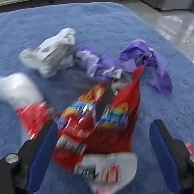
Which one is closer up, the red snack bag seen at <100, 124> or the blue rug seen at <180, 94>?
The red snack bag.
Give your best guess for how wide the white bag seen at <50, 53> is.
4.1 centimetres.
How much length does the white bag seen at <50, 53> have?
6.4 centimetres.
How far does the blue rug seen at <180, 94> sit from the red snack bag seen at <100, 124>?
15.1 centimetres.
